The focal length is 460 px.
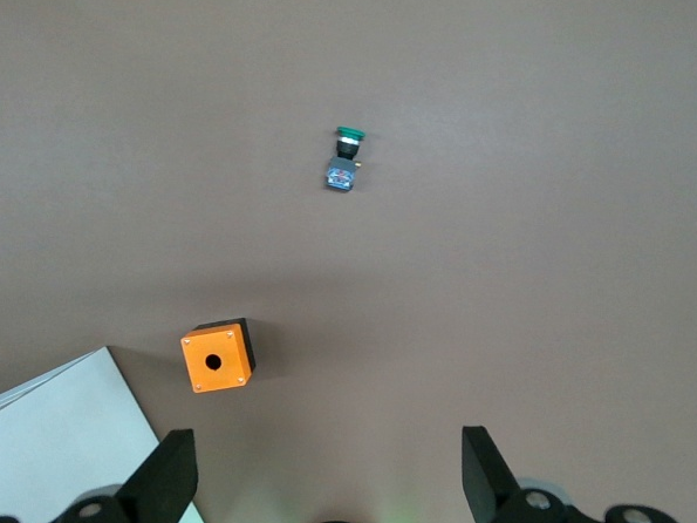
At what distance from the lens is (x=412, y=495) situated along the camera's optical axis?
2.254 ft

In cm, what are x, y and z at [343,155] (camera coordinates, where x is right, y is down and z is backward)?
(-0.6, -13.8, -59.5)

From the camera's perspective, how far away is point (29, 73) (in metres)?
0.611

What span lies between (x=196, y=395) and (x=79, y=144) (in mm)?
387

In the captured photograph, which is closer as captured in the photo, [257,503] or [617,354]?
[617,354]

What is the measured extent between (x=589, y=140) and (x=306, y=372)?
0.507m

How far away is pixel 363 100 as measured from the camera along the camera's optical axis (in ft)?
1.972

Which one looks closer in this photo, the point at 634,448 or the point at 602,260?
the point at 602,260

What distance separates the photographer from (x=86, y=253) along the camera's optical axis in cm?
64.5

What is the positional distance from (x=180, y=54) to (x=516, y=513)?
65.2 centimetres

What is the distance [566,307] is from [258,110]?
505 millimetres

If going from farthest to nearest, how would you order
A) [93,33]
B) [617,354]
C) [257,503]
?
[257,503]
[617,354]
[93,33]

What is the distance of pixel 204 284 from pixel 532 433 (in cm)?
53.0

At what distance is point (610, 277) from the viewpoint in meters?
0.625

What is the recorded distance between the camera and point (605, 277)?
625 millimetres

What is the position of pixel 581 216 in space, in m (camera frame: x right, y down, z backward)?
(0.320, -0.062, -0.614)

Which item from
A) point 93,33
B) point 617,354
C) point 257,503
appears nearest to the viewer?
point 93,33

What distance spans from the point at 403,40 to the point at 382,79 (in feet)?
0.180

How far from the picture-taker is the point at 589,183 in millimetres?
606

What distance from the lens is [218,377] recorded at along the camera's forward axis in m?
0.601

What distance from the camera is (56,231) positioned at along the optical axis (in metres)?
0.642

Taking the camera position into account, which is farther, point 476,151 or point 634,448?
point 634,448

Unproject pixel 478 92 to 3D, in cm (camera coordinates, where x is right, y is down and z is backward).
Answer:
(17.1, -22.2, -59.4)
